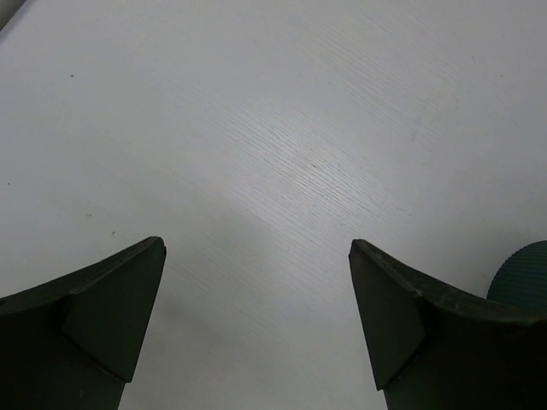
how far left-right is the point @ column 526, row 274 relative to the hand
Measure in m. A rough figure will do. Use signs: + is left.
-0.24
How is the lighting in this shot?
Rather dim, with a soft glow on the surface.
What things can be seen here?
There are two dark gripper fingers, a pale surface with a few specks, and part of a rounded dark green object.
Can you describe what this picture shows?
A gripper's two dark, open fingers are held over a mostly bare whitish surface with faint grain lines, with a rounded dark green object partly in view at the right edge.
